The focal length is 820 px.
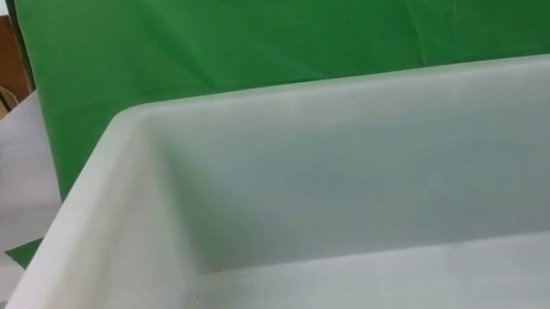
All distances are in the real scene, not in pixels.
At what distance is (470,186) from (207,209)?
20.7 centimetres

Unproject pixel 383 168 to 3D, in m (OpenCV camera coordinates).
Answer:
(0.084, 0.011, 0.631)

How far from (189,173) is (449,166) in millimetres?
201

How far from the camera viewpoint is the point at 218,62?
2.083ft

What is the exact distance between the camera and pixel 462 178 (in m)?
0.632

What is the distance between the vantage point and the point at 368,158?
62.9 centimetres

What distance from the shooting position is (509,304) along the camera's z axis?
1.875ft

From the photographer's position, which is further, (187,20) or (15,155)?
(15,155)

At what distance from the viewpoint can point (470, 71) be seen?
23.62 inches

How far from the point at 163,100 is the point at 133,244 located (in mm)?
142

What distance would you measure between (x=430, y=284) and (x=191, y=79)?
0.241 metres

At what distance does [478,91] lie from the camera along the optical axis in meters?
0.601

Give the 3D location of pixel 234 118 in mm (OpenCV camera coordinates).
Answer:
(-30, -27, 620)

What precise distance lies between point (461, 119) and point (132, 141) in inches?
9.53

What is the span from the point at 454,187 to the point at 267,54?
0.178 metres

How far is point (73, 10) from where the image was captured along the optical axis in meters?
0.626

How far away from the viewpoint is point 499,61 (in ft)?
1.999

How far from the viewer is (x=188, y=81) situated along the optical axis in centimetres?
64.3

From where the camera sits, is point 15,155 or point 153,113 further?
point 15,155

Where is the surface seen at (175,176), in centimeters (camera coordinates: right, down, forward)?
(-7.6, 1.7, 64.3)

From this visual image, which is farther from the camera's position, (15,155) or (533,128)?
(15,155)
